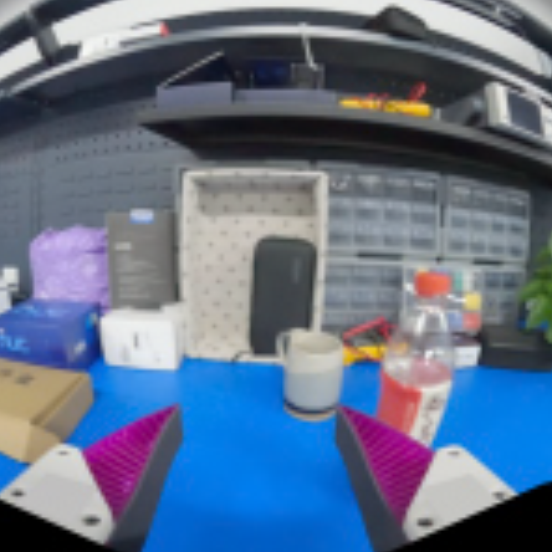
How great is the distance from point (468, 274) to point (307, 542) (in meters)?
0.599

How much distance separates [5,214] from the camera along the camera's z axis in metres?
0.813

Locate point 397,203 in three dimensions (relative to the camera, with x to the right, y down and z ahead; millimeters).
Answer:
(250, -149, 628)

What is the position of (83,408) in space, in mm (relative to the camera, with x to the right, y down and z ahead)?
(-267, 186, 371)

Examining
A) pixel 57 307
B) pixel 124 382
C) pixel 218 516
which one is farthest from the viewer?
pixel 57 307

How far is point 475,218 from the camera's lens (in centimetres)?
62.8

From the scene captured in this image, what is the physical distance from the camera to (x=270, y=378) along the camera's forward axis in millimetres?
541

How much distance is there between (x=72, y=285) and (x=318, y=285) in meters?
0.503

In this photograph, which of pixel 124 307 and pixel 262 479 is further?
pixel 124 307

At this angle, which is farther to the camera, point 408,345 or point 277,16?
point 277,16

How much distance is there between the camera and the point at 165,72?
693 millimetres

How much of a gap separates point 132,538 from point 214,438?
33.6 centimetres

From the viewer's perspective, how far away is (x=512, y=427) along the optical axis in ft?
1.133

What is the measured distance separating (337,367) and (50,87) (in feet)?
3.180

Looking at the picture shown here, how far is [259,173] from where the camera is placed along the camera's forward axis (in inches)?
21.11

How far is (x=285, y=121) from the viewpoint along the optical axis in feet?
1.711

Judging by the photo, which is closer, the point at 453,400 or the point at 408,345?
the point at 408,345

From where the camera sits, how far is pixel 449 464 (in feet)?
0.261

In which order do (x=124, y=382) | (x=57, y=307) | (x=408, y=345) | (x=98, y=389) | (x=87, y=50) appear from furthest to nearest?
(x=87, y=50), (x=57, y=307), (x=124, y=382), (x=98, y=389), (x=408, y=345)

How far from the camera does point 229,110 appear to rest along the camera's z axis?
476mm

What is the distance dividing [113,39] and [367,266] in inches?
32.85

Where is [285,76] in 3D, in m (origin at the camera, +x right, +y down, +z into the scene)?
(0.027, -0.441, 0.623)

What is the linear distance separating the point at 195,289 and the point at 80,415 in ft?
1.086
